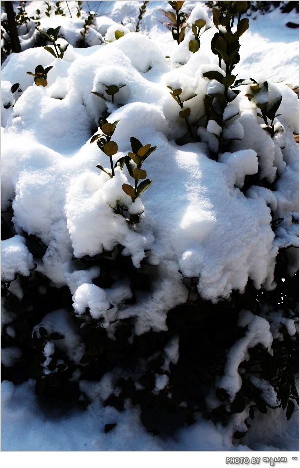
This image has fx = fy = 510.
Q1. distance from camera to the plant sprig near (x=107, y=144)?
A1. About 95 centimeters

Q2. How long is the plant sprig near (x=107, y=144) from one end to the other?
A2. About 12 centimeters

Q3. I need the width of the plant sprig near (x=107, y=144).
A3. About 5 centimeters

